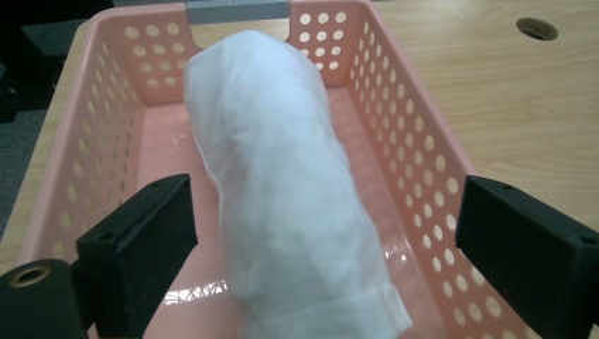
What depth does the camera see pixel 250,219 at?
Approximately 0.143 m.
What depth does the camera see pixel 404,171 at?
Approximately 0.215 m.
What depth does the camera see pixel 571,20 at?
Approximately 0.399 m.
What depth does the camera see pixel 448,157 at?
Approximately 0.169 m.
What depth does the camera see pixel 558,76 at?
Approximately 0.335 m.
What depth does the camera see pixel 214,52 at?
Approximately 0.211 m.
